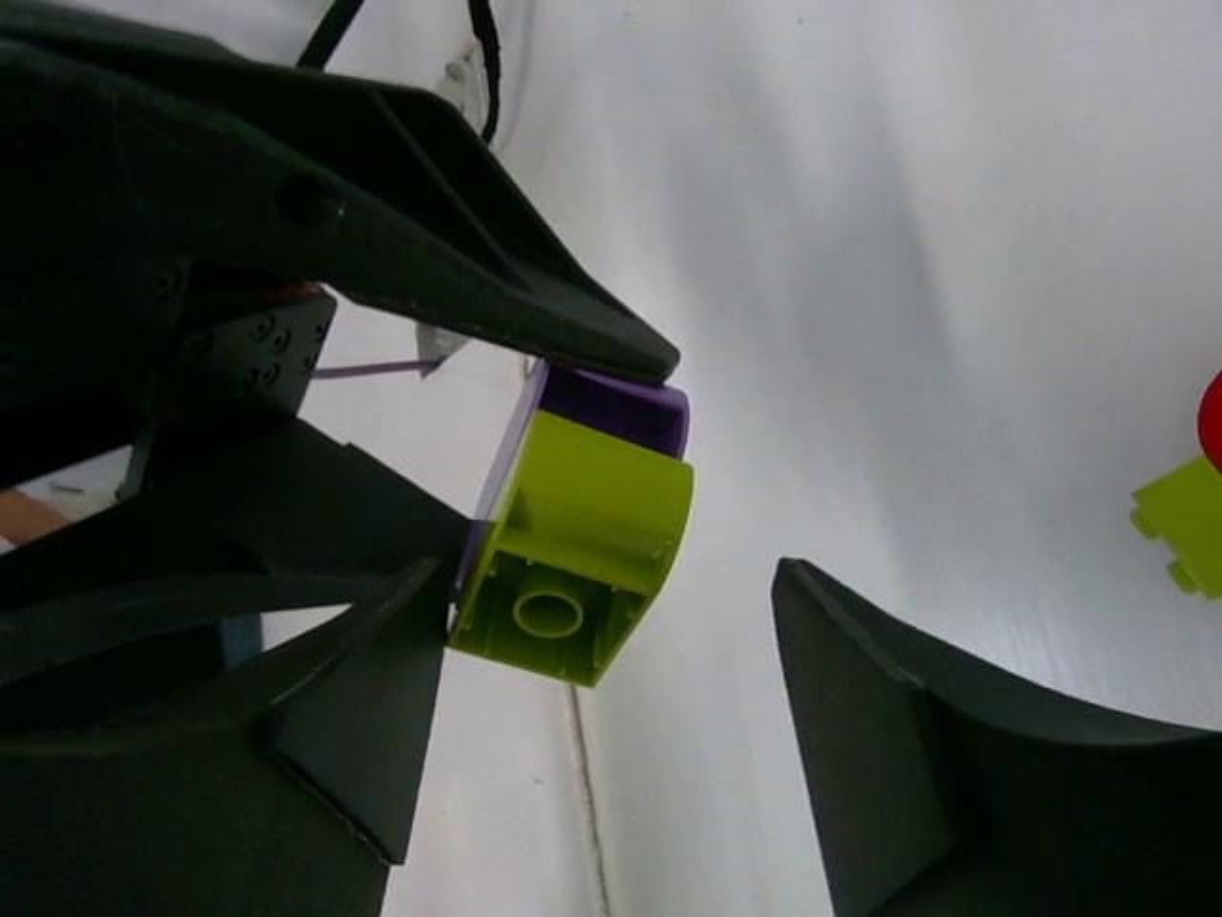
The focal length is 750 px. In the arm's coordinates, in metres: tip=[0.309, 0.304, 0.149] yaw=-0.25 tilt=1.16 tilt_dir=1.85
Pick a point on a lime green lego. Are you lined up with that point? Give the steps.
Lime green lego: at (1188, 526)
Spot straight below the gripper: (610, 576)
Offset right in the picture ≈ 0.067 m
Offset up in the picture ≈ 0.009 m
Picture right, in the arm's axes = (cos(yaw), sin(yaw)) = (cos(-0.25), sin(-0.25)) = (0.969, -0.247)
Picture up, in the arm's axes = (-sin(yaw), cos(yaw)) = (0.247, 0.969)
Move = offset right × picture right + offset up × picture up = 0.067 × (0.969, -0.247) + 0.009 × (0.247, 0.969) = (0.067, -0.008) m
Target = tip + move = (0.309, 0.304) + (0.067, -0.008) = (0.376, 0.296) m
Length of the move = √(0.067² + (-0.008)²) = 0.067 m
Lined up (within 0.02 m)? 0.067 ≥ 0.02, so no
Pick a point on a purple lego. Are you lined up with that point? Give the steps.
Purple lego: at (621, 405)
Spot straight below the gripper: (610, 576)
Offset right in the picture ≈ -0.005 m
Offset up in the picture ≈ 0.036 m
Picture right, in the arm's axes = (cos(yaw), sin(yaw)) = (cos(-0.25), sin(-0.25)) = (0.969, -0.247)
Picture up, in the arm's axes = (-sin(yaw), cos(yaw)) = (0.247, 0.969)
Move = offset right × picture right + offset up × picture up = -0.005 × (0.969, -0.247) + 0.036 × (0.247, 0.969) = (0.004, 0.036) m
Target = tip + move = (0.309, 0.304) + (0.004, 0.036) = (0.313, 0.340) m
Length of the move = √(0.004² + 0.036²) = 0.036 m
Lined up (within 0.02 m)? 0.036 ≥ 0.02, so no
